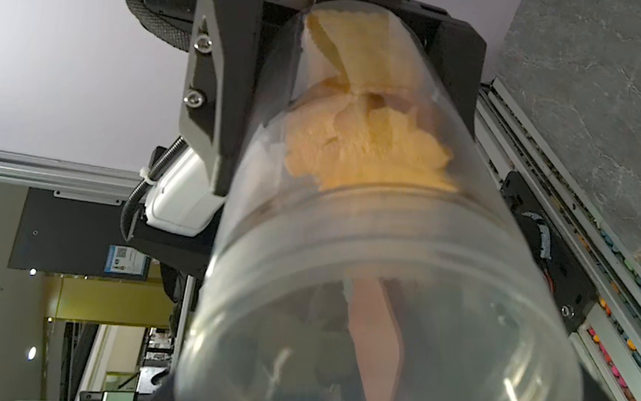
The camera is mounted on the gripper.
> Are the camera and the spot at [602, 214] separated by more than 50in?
no
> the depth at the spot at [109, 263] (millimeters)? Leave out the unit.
971
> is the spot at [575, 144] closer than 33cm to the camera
no
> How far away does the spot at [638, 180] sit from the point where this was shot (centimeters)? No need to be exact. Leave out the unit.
45
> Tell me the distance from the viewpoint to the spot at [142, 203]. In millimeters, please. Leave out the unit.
474
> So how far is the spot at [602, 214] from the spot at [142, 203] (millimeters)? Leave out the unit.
450
